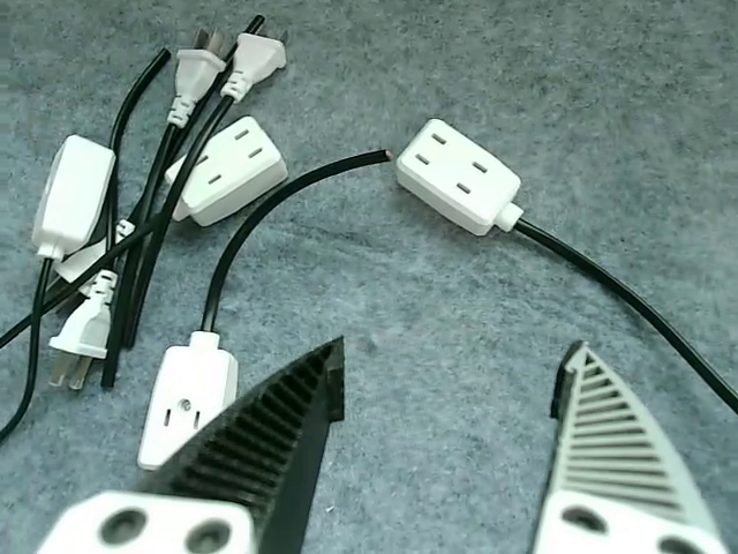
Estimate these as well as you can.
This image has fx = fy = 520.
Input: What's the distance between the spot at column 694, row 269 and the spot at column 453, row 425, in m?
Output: 0.122 metres or so.
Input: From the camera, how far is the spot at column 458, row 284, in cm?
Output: Its depth is about 22.5 centimetres.
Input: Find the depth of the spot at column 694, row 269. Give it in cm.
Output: About 22.2 centimetres from the camera.
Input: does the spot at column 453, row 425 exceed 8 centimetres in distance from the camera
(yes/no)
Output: Yes.
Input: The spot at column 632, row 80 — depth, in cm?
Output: That's 24.9 centimetres.
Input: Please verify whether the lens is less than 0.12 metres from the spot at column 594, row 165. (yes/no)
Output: No.
